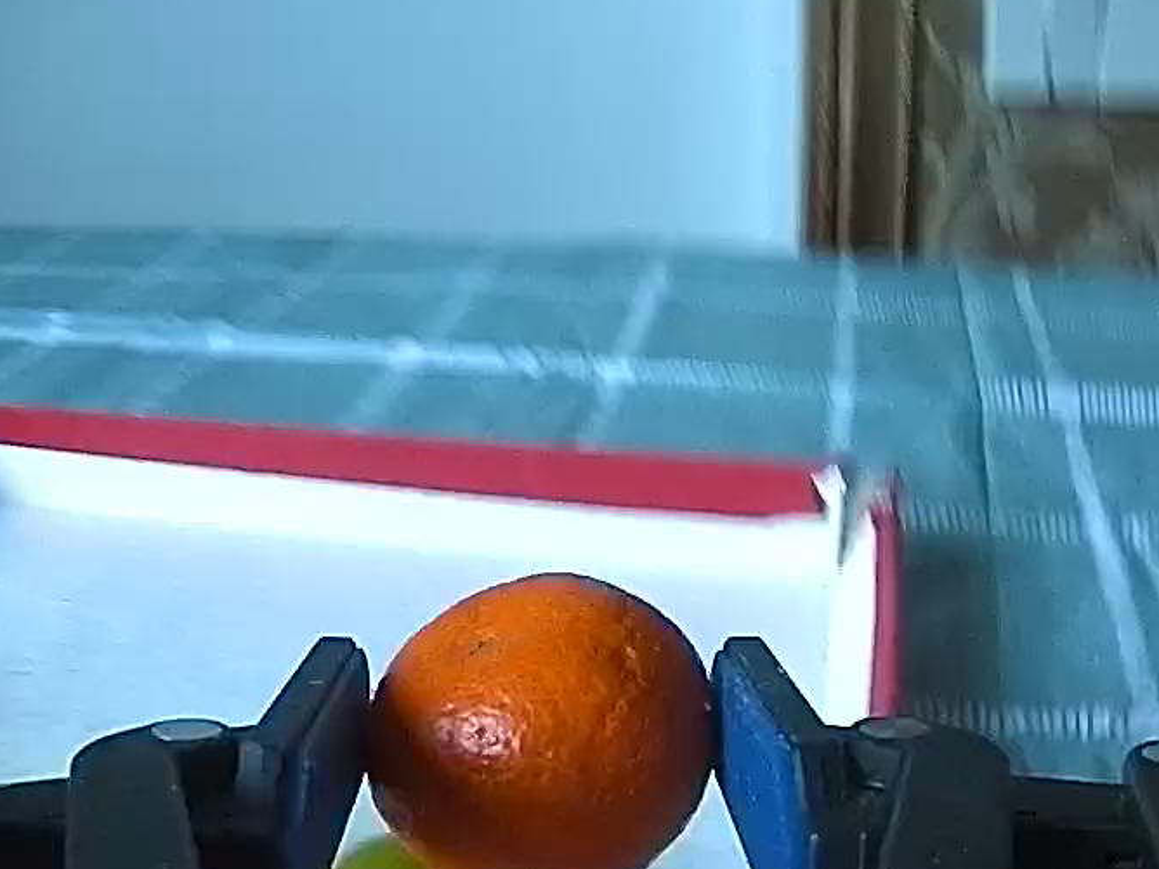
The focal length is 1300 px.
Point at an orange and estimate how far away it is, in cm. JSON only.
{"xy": [536, 724], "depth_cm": 11.4}
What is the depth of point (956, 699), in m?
0.313
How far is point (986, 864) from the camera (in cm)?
7.4
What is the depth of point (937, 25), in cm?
82.3
